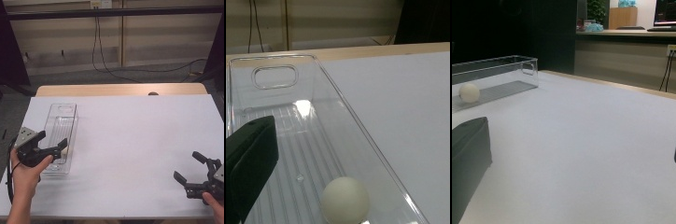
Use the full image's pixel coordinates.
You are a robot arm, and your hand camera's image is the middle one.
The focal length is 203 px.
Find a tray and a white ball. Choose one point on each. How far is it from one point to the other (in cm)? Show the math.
Tray: at (334, 91), depth ≈ 21.0 cm
White ball: at (344, 197), depth ≈ 15.8 cm
Gap across the image ≈ 8.8 cm
Depth gap = 21.0 - 15.8 = 5.2 cm
Total distance = sqrt(gap across the image^2 + depth gap^2) = sqrt(8.8^2 + 5.2^2) = 10.2 cm
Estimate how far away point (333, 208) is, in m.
0.156
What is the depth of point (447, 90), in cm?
38.2
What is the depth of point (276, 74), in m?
0.271
